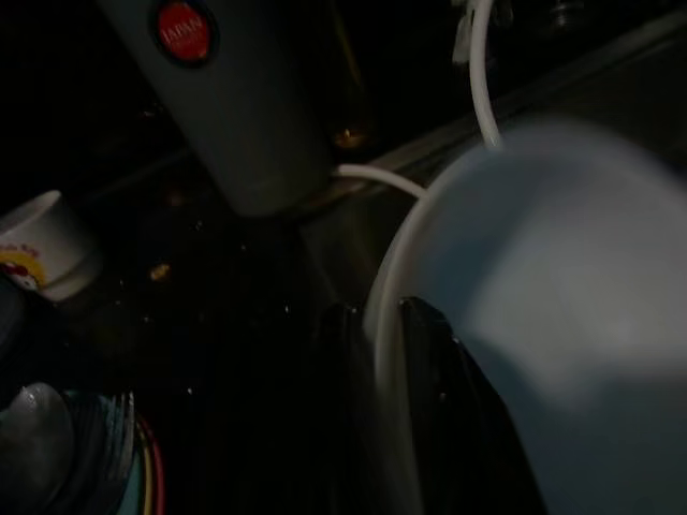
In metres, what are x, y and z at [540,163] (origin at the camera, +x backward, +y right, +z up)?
(-0.128, 0.056, 0.027)

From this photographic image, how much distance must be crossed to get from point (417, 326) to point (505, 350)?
6.6 cm

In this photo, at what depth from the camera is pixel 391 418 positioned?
89mm

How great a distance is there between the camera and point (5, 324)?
1.255 feet

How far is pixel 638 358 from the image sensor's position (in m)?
0.14

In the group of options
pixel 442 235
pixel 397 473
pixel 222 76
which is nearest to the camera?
pixel 397 473

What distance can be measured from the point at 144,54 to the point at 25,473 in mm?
273

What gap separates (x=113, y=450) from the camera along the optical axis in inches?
8.15

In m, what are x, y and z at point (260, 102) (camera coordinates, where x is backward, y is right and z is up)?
(-0.348, -0.071, 0.121)

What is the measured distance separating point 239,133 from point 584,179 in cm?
28.1

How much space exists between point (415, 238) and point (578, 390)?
0.08m

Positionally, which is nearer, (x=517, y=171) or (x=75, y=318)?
(x=517, y=171)

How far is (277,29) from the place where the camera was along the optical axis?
34.9 centimetres

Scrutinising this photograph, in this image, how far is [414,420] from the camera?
0.257ft

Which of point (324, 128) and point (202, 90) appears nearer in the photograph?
point (202, 90)

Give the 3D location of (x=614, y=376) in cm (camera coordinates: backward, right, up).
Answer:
(-14.0, 8.6, -4.0)

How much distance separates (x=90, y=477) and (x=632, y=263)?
24.2 cm

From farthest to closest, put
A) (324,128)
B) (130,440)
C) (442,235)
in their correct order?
(324,128), (130,440), (442,235)

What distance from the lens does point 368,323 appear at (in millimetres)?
96

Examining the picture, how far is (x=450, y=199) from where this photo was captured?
0.12 metres

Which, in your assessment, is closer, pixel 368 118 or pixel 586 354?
pixel 586 354

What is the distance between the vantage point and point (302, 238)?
0.41m

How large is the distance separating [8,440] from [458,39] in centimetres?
47.3
